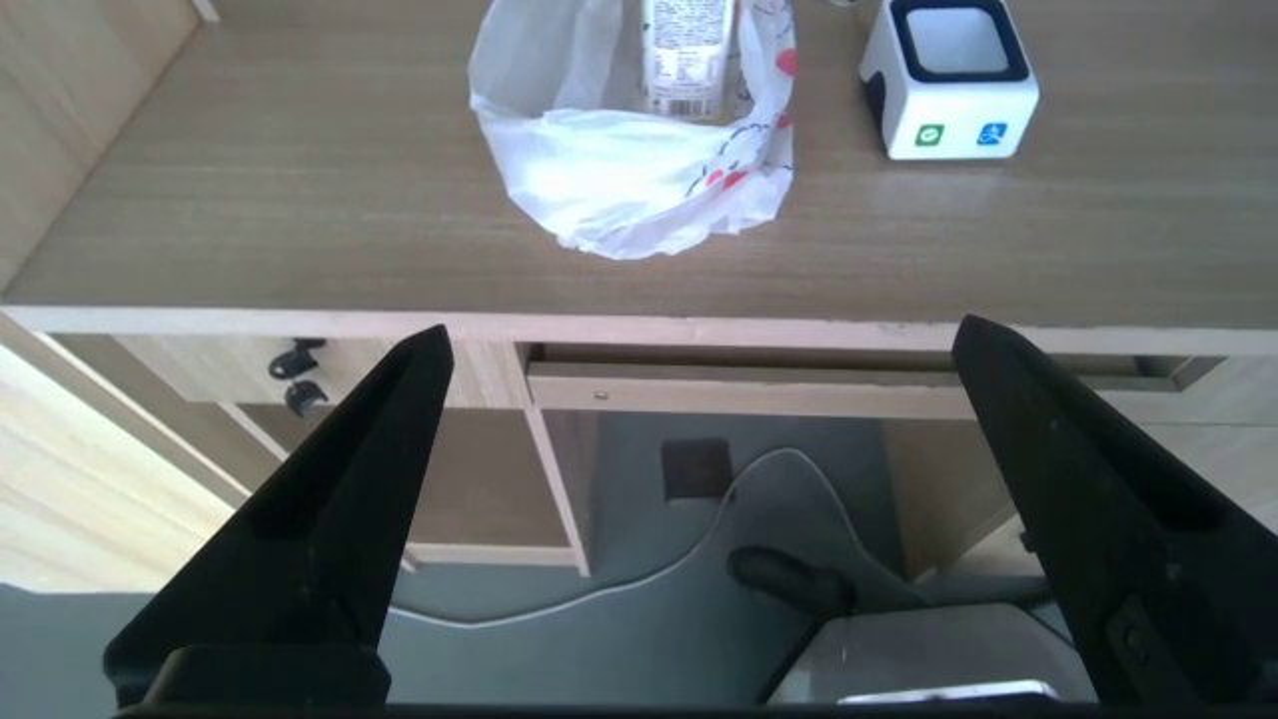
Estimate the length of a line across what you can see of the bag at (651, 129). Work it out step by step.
True size ≈ 21.1 cm
Edge pixels: (482, 129), (791, 129)
Size in the image = 791 − 482 = 309 px
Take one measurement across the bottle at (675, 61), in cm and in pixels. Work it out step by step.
True size ≈ 5.8 cm
Edge pixels: (643, 61), (727, 61)
Size in the image = 727 − 643 = 84 px
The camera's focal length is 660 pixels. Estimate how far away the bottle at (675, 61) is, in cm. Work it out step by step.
Depth = focal length × true size ÷ size in the image = 660 × 5.8 ÷ 84 = 45.6 cm
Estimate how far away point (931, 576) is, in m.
0.946
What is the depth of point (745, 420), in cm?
115.5
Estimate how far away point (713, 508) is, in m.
1.069
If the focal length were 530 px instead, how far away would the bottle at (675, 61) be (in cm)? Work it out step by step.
Depth = focal length × true size ÷ size in the image = 530 × 5.8 ÷ 84 = 36.6 cm
